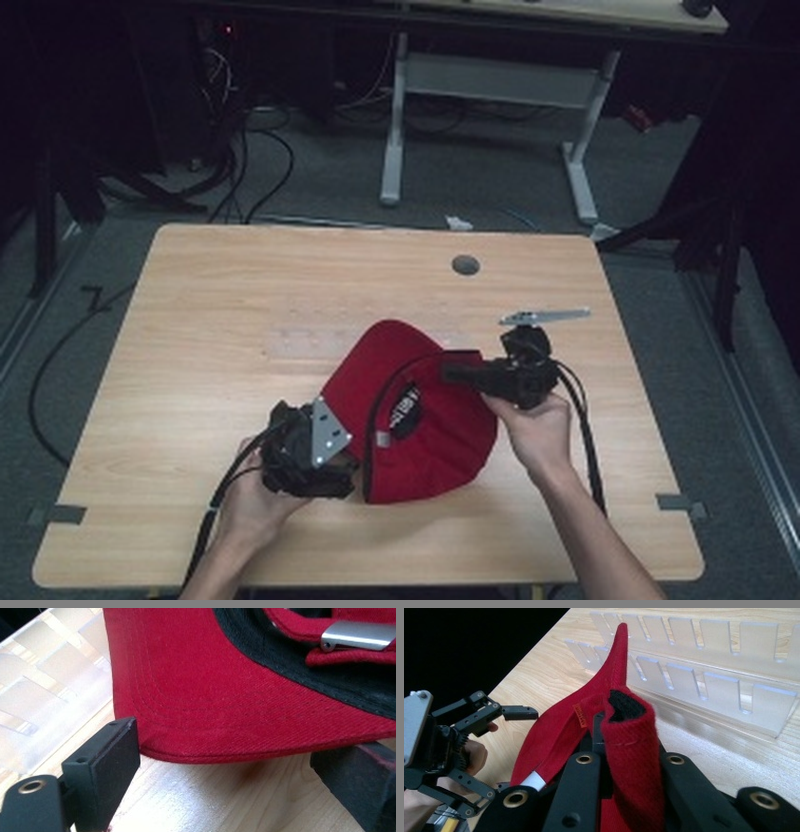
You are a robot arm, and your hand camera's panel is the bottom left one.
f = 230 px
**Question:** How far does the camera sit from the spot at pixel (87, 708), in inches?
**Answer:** 8.2

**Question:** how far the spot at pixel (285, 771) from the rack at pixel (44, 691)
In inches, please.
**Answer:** 7.2

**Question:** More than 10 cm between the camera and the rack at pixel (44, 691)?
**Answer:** yep

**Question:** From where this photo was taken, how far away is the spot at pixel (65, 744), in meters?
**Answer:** 0.209

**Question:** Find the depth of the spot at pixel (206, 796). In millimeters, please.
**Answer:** 149

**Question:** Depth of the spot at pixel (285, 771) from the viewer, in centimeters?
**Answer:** 14.2

